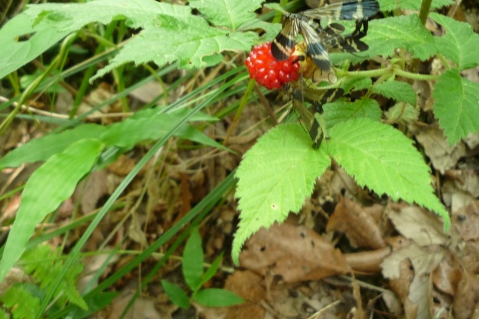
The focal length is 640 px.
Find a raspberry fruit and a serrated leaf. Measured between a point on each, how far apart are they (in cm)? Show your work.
Raspberry fruit: at (270, 67), depth ≈ 19.2 cm
Serrated leaf: at (180, 43), depth ≈ 19.2 cm
Offset across the image ≈ 2.8 cm
Depth offset = 19.2 - 19.2 = 0.0 cm
Total distance = √(offset across the image² + depth offset²) = √(2.8² + 0.0²) = 2.8 cm
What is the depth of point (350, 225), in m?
0.283
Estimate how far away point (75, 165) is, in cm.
24.7
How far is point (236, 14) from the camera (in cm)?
21.2
